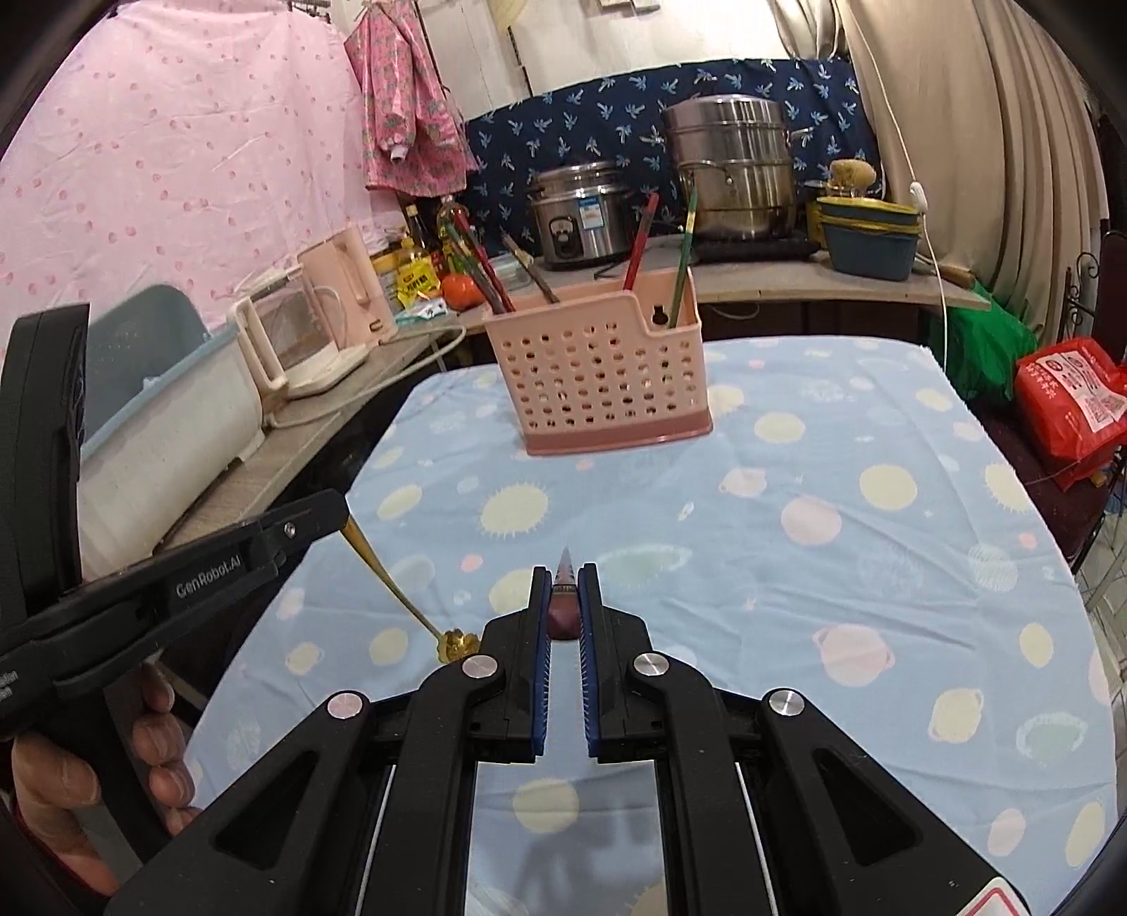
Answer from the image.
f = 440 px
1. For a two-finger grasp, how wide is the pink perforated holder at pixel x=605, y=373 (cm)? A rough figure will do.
Close to 18 cm.
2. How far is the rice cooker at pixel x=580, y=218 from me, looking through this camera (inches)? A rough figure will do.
The camera is 35 in from the rice cooker at pixel x=580, y=218.
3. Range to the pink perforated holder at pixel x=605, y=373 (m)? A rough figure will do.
0.37 m or so.
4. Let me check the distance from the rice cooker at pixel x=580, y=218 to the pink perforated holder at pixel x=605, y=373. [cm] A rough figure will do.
About 71 cm apart.
